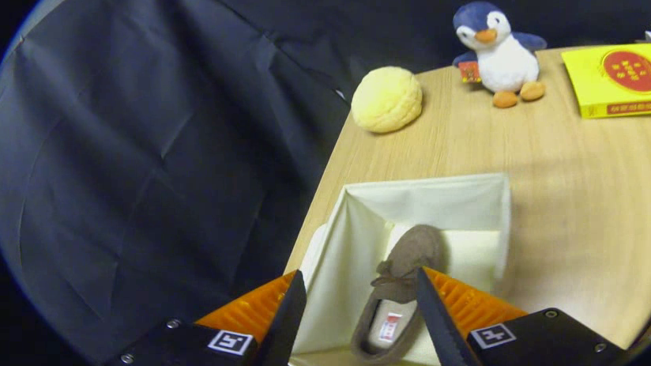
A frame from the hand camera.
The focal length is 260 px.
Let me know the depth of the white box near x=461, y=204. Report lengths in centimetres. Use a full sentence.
From the viewpoint of this photo, the white box near x=461, y=204 is 25.7 centimetres away.
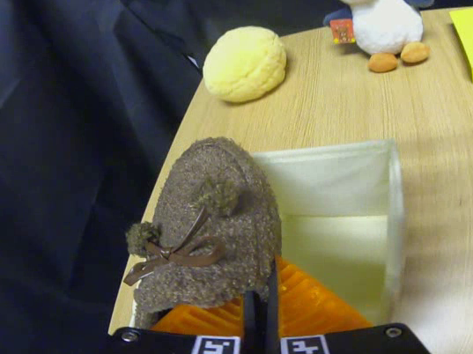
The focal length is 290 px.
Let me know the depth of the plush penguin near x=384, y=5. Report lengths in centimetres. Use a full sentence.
From the viewpoint of this photo, the plush penguin near x=384, y=5 is 35.7 centimetres away.
